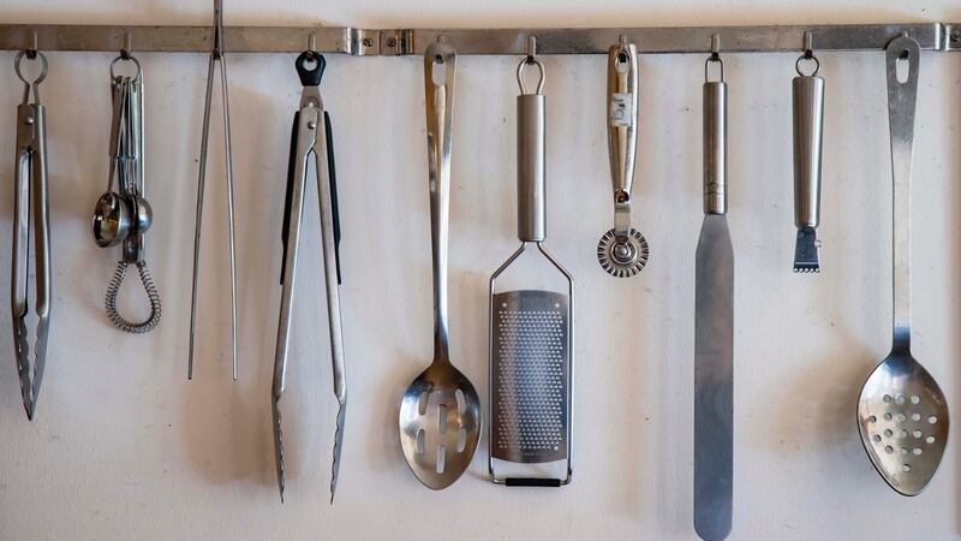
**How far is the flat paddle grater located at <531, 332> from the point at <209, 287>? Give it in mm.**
I'd say 249 millimeters.

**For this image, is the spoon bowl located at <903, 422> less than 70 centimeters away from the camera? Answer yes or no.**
No.

